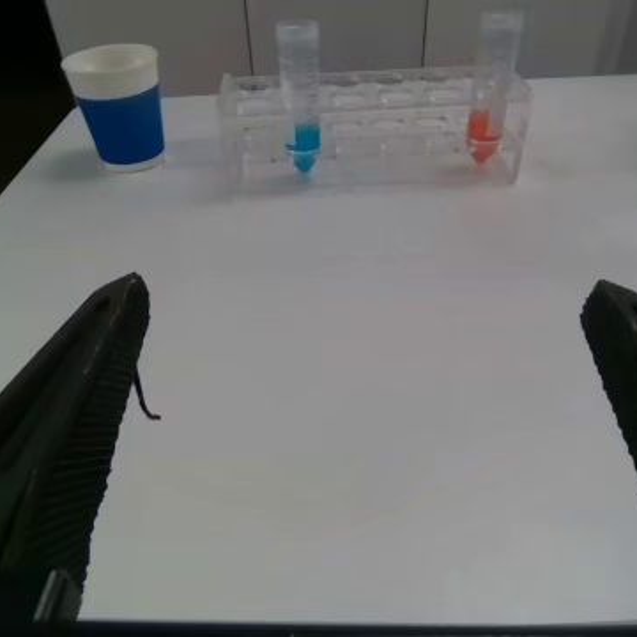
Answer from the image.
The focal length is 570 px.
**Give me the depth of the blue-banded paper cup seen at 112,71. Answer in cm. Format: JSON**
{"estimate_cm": 44.3}

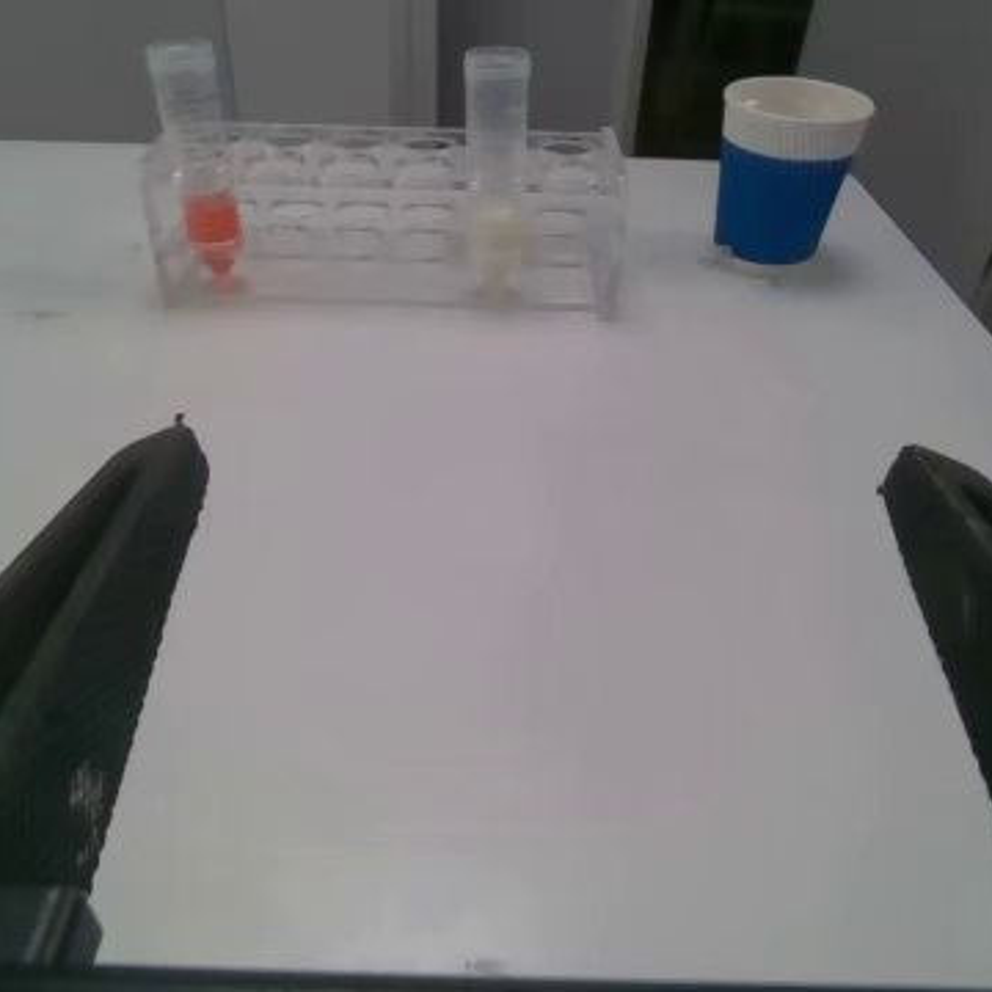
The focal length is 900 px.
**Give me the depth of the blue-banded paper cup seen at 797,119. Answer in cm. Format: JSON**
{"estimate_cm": 44.5}

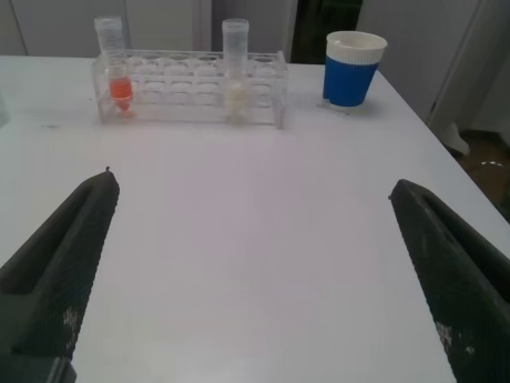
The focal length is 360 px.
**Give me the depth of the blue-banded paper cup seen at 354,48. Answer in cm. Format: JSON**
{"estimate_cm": 44.4}

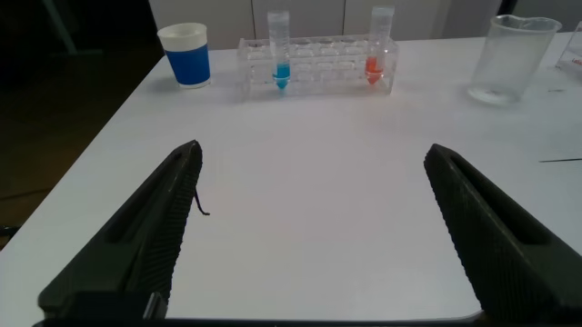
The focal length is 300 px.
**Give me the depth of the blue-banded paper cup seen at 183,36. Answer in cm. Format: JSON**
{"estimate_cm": 44.1}

